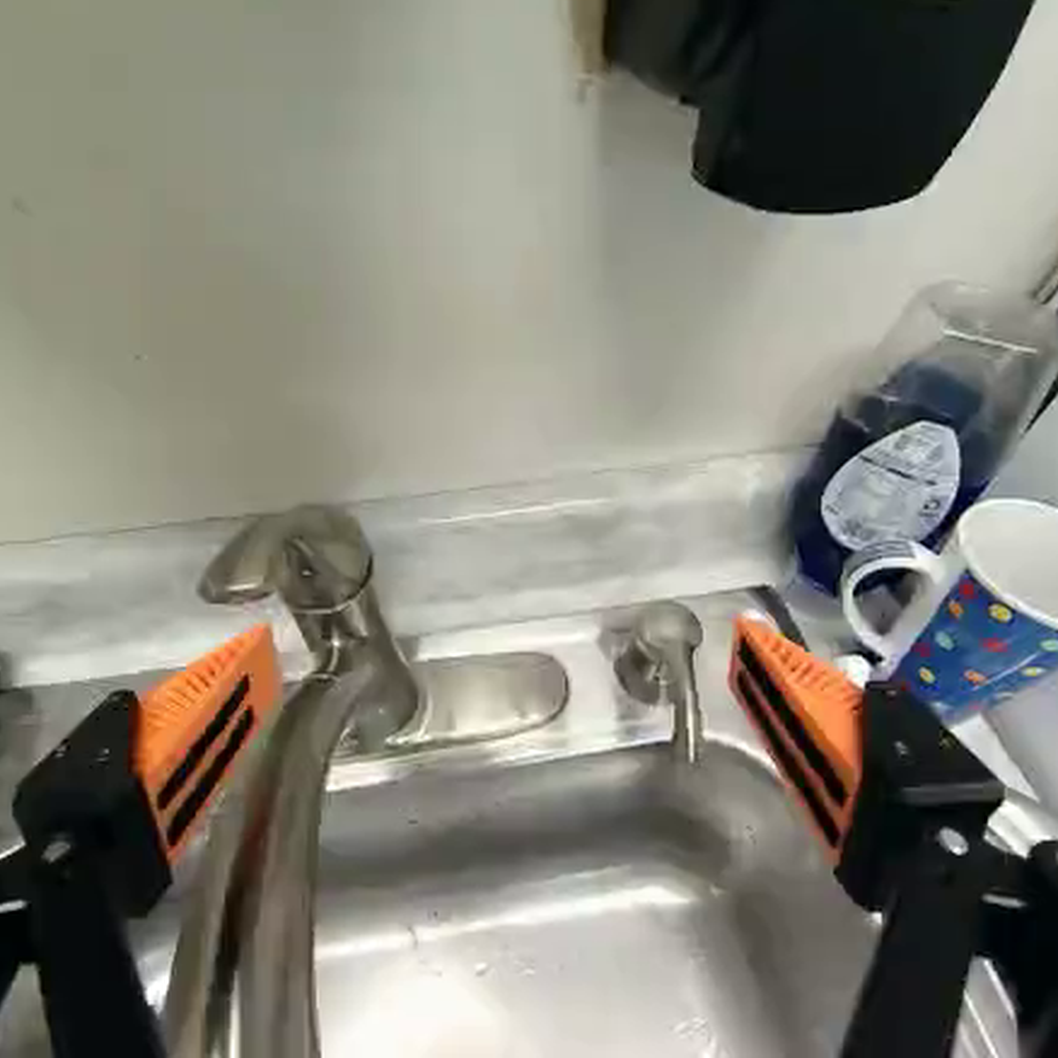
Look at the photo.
how long is the soap bottle
A. 8.3 inches
B. 11.7 inches
A.
How far away does the blue cup sit from the point where this was shot?
A. 11.7 inches
B. 7.8 inches
A.
How far off is the faucet @ (242, 974) from whoever took this picture?
A. 15.7 inches
B. 7.9 inches
C. 5.6 inches
D. 11.1 inches
C.
